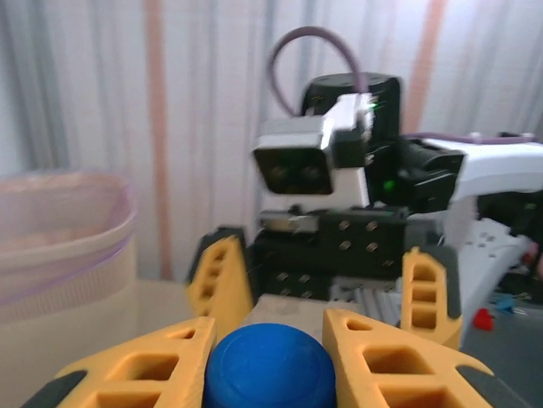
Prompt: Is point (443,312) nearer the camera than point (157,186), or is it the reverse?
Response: Point (443,312).

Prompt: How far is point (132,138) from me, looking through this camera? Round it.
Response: Around 30in.

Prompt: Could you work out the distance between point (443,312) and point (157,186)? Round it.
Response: Around 29in.

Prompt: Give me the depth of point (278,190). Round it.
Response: Around 8in.

